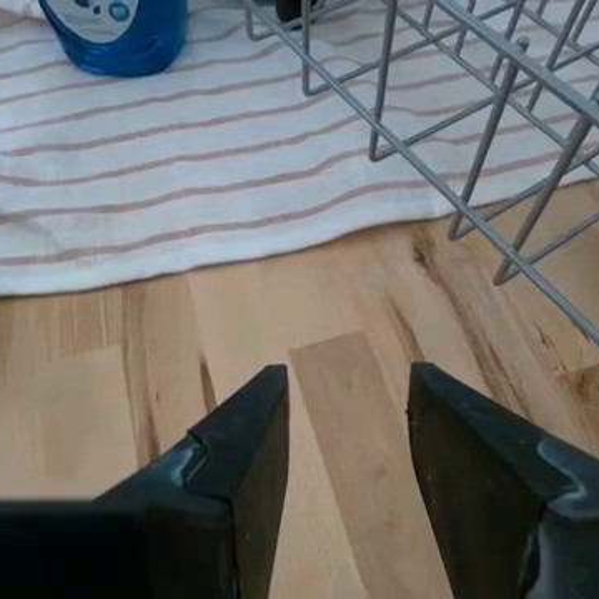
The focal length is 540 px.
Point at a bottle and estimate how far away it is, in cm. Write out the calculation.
Pixel: (122, 35)
Edge pixels: (59, 38), (185, 38)
Size in the image = 185 − 59 = 126 px
Physical size ≈ 8.8 cm
Distance = focal length × physical size ÷ size in the image = 540 × 8.8 ÷ 126 = 37.7 cm
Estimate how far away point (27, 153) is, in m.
0.36
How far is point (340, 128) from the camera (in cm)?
37.4
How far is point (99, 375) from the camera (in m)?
0.28
